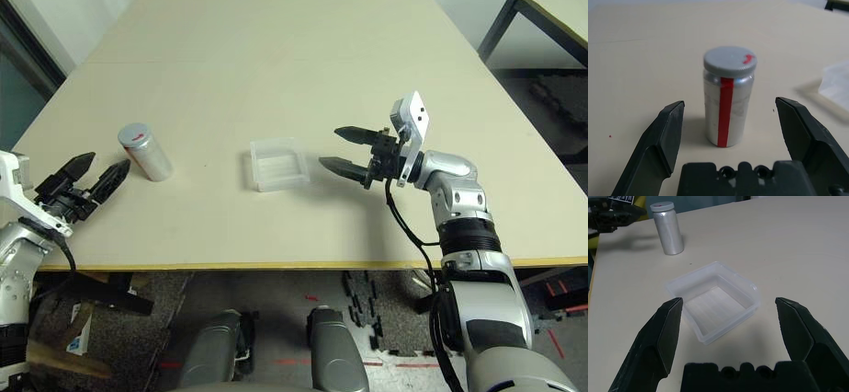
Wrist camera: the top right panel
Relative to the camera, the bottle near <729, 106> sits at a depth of 149 mm.
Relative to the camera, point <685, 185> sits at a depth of 56 mm.
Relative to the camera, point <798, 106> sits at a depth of 99 mm.
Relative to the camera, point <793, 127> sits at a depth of 98 mm.
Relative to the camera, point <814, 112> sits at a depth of 252 mm.
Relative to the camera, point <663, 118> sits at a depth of 93 mm.
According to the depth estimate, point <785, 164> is 62 mm from the camera.
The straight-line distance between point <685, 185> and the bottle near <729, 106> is 98 mm.
